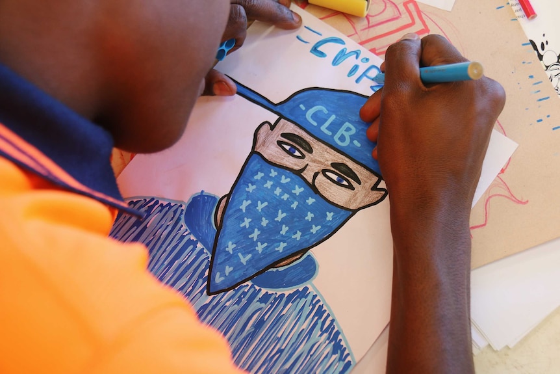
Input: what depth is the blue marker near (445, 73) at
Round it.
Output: 0.36 m or so.
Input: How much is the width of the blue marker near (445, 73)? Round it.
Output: Approximately 0.01 m.
